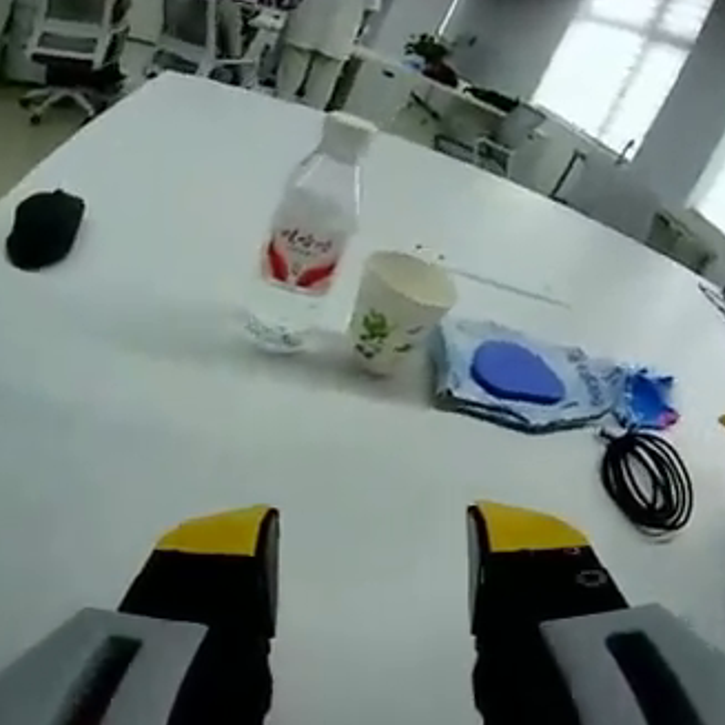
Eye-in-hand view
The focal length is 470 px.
Suppose the paper cup located at (x=397, y=309) were placed in the blue packet located at (x=641, y=397)'s spot. Would it appear larger in the camera image than it does now?
(A) no
(B) yes
Answer: A
With y measured upward from the image's bottom edge, which of the red label located at (x=311, y=231) or the blue packet located at (x=641, y=397) comes first when sorting by y descending?
(A) the red label
(B) the blue packet
Answer: A
Suppose the robot is aiming for the black mouse located at (x=45, y=229) but is positioned above the blue packet located at (x=641, y=397) by mistake. To fix this, should it move left or right?
(A) right
(B) left
Answer: B
After a horizontal flip (left swapped with right), which half of the image would the black mouse located at (x=45, y=229) be in, right or left?
(A) left
(B) right
Answer: B
From the camera's view, the blue lid located at (x=511, y=378) is not on which side of the blue packet located at (x=641, y=397): right or left?
(A) right
(B) left
Answer: A
If one person said the paper cup located at (x=397, y=309) is left of the blue lid located at (x=511, y=378) and another said the blue lid located at (x=511, y=378) is left of the paper cup located at (x=397, y=309), which claim would be right, the second claim or the first claim?
(A) the second claim
(B) the first claim
Answer: B
